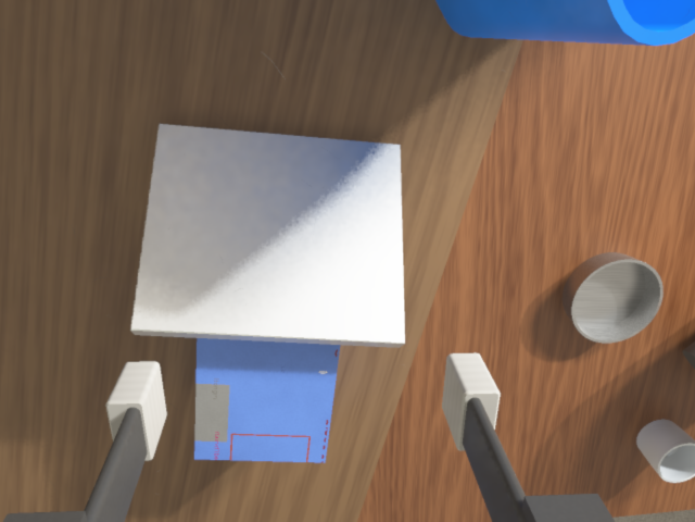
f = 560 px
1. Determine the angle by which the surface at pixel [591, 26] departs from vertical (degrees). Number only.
0
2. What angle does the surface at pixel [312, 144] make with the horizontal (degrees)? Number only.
41
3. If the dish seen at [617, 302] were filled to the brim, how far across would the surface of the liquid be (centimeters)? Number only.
4.7
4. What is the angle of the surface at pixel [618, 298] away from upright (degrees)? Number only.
90
